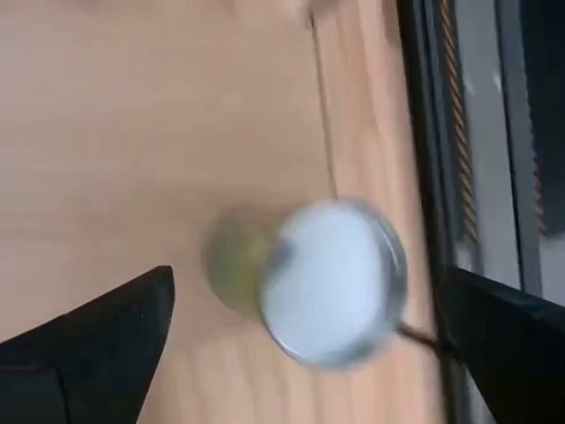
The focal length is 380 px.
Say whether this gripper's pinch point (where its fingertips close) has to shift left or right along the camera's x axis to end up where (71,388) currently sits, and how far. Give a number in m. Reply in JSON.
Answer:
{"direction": "left", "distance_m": 0.043}

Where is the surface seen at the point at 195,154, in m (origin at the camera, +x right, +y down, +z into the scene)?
(-0.052, -0.034, 0.230)

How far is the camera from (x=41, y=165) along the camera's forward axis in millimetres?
198

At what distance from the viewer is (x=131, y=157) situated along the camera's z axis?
0.216m

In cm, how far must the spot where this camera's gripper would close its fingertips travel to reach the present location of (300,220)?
4.3

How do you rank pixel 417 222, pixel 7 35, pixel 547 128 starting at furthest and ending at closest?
pixel 547 128
pixel 417 222
pixel 7 35

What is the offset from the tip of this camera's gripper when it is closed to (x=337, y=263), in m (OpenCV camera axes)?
(0.013, 0.002, 0.045)

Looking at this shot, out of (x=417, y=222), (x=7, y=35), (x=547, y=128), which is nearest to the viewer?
(x=7, y=35)

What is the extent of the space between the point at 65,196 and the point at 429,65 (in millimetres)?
307

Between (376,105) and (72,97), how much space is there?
0.783 feet

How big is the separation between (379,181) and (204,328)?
7.67 inches

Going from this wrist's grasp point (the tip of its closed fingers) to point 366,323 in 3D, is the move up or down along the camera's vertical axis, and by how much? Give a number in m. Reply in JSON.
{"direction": "down", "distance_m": 0.027}

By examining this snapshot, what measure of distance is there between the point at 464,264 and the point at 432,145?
0.113m

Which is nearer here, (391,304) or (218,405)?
(391,304)

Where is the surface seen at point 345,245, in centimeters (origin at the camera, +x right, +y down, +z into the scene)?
(2.6, 1.4, 15.6)

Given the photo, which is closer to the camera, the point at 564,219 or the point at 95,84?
the point at 95,84

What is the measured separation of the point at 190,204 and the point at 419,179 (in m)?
0.223

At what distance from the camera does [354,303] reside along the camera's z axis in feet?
0.512

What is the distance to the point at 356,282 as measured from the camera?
0.157m

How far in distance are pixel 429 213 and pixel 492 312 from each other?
0.281 meters

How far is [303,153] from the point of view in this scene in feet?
0.848

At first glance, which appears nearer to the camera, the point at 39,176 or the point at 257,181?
the point at 39,176

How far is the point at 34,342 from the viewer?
62 millimetres

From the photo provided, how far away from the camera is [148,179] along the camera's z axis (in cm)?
21.9

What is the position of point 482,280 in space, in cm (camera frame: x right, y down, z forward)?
(4.8, 1.7, 9.3)

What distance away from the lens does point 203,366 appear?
0.889 ft

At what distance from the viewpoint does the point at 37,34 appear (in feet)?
0.657
